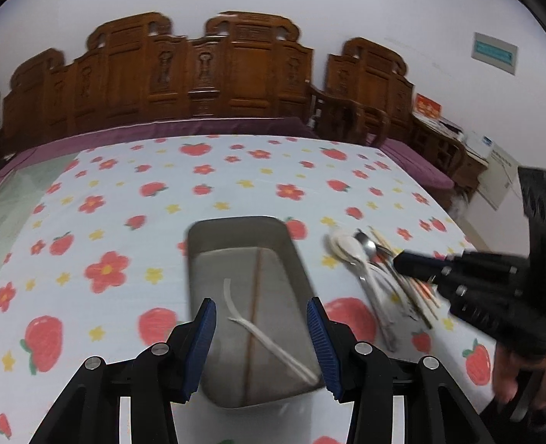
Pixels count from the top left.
Which lies at a shorter distance from the camera: pixel (445, 199) or pixel (298, 401)? Tell me briefly.
Pixel (298, 401) is closer to the camera.
which of pixel (110, 135) and pixel (223, 189) does the camera see from farther away
Tell me briefly.
Pixel (110, 135) lies farther out.
farther from camera: pixel (105, 93) than pixel (156, 160)? Yes or no?
yes
What's the z-distance of pixel (350, 301) from the camera, in mm? No need to be exact. Tell me briefly.
279 mm from the camera.
Find the distance between pixel (350, 301) and pixel (445, 199). I need it in mm. No need to be exact. Tell me briefly.
About 1247 mm apart.
